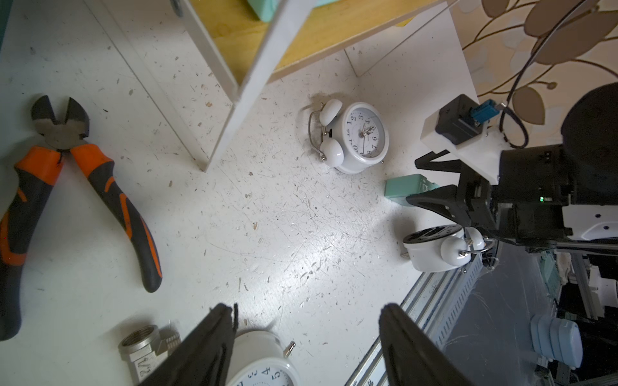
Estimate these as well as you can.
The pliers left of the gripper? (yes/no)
Yes.

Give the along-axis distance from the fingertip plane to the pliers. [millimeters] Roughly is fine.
96

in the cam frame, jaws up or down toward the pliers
up

